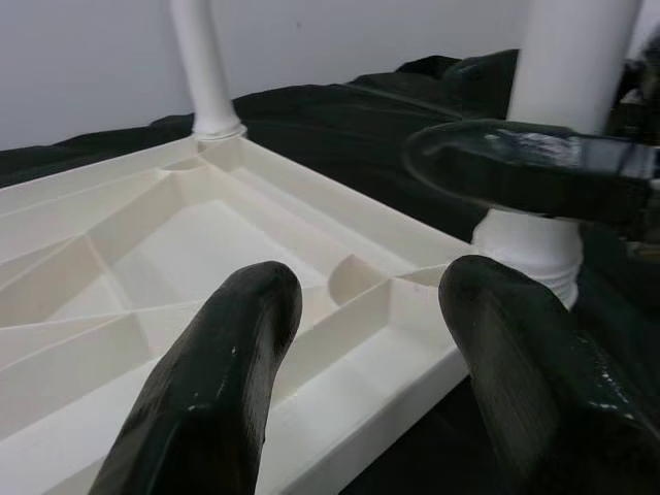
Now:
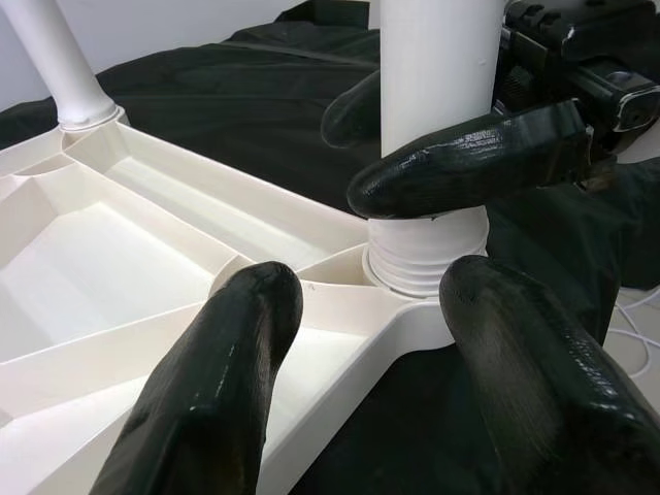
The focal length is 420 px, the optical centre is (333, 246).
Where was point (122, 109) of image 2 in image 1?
[245, 128]
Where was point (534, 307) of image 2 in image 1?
on the gripper
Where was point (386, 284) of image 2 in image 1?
hidden
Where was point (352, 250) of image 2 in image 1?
hidden
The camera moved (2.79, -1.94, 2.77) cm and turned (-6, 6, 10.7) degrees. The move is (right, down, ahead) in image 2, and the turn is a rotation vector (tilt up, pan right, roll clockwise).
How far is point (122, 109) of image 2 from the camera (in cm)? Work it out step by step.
In image 1: (245, 128)
Lens distortion: small
Without the rotation = (245, 128) rotated by (6, -6, -10.7) degrees = (168, 99)
Shift in x = 168 - 122 = 46 px
Pixels from centre = 168 - 333 = -165 px
Depth = (focal length * move right - pixels from centre * move ahead) / shift = (420 * 2.79 - (-165) * 2.77) / 46 = (1171.8 - (-457.05)) / 46 = 1628.85 / 46 = 35.4 cm
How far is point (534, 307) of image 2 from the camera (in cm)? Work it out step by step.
In image 1: it moves with the camera, so can't triangulate
Depth by eye ≈ 6.9 cm
